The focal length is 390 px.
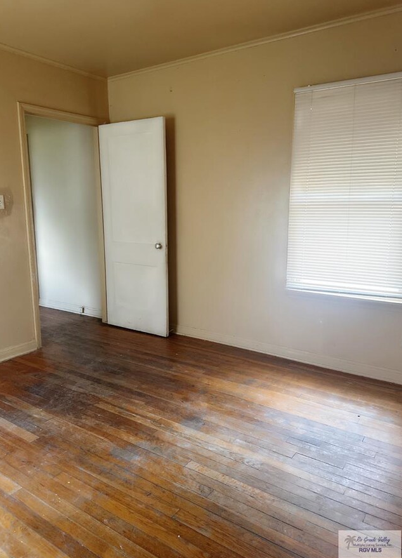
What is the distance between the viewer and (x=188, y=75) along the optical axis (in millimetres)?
3580

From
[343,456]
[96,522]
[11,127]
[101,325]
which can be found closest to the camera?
[96,522]

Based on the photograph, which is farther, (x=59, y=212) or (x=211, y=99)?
(x=59, y=212)

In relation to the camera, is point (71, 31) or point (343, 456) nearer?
point (343, 456)

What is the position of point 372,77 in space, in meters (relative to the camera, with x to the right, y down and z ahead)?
(1.21, -1.42, 2.74)

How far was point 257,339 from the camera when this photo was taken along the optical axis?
3.59 metres

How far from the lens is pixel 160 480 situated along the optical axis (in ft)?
6.34

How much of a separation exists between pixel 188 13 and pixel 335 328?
8.40ft

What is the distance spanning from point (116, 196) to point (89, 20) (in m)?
1.61

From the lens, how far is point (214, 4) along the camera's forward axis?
2529mm

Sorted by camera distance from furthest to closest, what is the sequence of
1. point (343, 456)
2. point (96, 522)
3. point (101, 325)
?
point (101, 325), point (343, 456), point (96, 522)

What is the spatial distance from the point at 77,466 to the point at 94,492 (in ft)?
0.76

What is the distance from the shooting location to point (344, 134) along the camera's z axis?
2.91 metres

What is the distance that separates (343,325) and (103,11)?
287cm

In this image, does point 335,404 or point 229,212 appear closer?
point 335,404

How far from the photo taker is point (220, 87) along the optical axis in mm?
3423

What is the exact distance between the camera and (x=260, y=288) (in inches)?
138

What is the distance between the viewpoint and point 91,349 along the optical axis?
12.1 feet

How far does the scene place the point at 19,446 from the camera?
2206 mm

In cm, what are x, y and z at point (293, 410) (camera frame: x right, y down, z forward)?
(62, 88, 260)

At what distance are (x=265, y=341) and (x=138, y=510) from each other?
2048 mm

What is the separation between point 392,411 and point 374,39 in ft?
8.42

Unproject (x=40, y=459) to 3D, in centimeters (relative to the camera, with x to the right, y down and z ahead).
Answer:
(-87, 98, 210)
